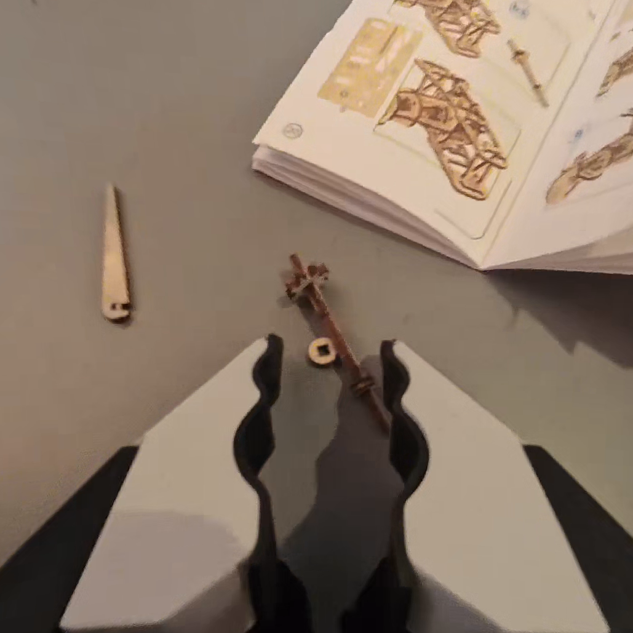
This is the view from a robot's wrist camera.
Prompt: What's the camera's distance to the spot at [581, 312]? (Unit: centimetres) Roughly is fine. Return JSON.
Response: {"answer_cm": 17}

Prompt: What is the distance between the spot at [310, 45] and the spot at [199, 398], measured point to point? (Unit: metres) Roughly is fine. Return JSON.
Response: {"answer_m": 0.17}

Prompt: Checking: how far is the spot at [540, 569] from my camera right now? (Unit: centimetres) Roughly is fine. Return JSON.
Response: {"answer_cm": 6}

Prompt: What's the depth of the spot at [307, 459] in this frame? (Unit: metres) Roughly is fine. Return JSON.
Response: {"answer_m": 0.15}

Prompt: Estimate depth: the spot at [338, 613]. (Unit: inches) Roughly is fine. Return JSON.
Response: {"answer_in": 5}

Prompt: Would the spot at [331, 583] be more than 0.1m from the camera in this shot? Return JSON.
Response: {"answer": true}

